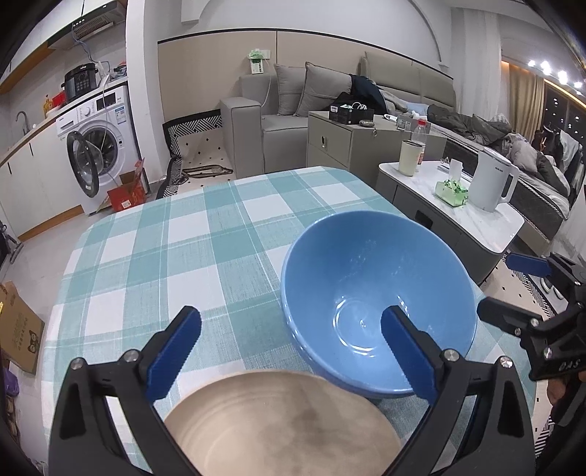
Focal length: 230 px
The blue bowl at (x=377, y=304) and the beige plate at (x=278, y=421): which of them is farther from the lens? blue bowl
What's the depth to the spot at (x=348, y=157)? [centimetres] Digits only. 89.0
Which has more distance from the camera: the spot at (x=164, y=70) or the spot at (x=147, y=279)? spot at (x=164, y=70)
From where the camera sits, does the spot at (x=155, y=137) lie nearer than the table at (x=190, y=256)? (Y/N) N
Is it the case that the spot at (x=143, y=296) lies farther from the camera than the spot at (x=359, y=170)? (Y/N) N
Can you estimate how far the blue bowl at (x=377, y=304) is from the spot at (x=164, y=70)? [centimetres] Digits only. 215.6
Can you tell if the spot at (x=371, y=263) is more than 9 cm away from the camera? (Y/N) Y
